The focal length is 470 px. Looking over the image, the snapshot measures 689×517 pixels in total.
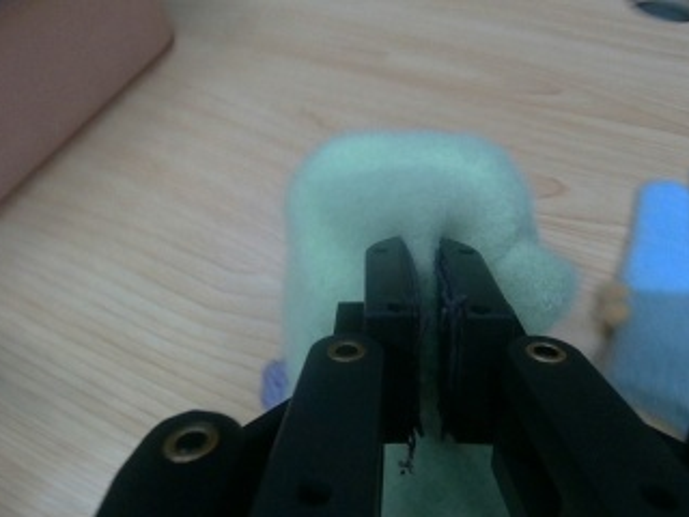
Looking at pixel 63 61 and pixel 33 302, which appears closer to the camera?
pixel 33 302

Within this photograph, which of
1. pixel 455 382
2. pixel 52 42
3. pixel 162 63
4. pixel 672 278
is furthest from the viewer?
pixel 162 63

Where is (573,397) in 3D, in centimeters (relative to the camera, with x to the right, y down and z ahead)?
(3.0, 1.8, 5.9)

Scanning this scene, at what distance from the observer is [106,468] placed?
0.170m

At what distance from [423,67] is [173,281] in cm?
17.4

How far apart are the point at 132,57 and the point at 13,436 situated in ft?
0.666

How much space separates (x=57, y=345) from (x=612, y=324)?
0.219 m

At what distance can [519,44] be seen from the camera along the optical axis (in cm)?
26.0

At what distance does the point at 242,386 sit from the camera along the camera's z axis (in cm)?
17.9

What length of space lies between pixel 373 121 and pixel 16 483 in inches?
8.34

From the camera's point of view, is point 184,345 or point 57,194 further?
point 57,194

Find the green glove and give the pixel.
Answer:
(401, 184)

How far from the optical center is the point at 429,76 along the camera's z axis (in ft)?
0.834

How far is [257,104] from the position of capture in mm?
260

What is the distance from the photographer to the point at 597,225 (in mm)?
193

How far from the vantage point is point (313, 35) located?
287 mm

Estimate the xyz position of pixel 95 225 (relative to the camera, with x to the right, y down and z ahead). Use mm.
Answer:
(-118, -16, 230)

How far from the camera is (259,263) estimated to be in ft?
0.676
